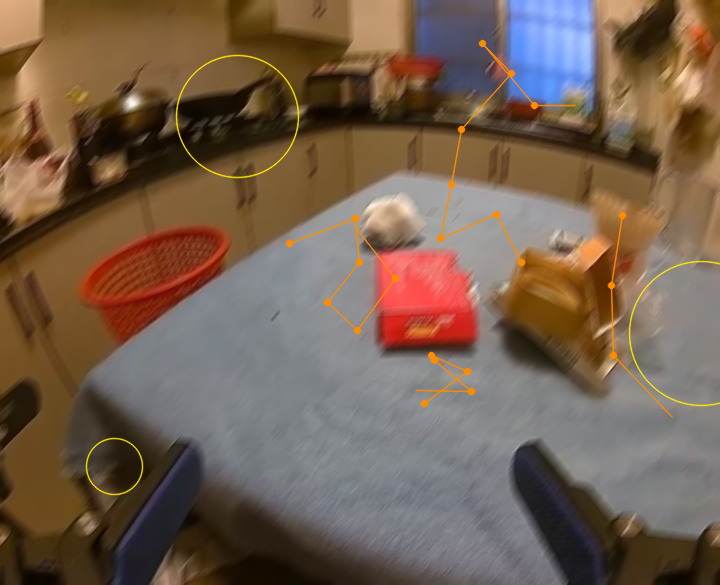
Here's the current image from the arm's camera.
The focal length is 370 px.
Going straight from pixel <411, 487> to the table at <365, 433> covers 1.7 in.
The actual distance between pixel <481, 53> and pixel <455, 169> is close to 36.7 in.
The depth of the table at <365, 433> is 8.0 in.
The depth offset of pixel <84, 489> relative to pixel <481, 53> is -60.1 in.
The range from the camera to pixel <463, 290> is 11.5 in.
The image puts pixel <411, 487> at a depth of 6.7 in.
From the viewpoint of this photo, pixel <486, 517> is 5.9 in away.
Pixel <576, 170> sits 52.4 in from the camera.
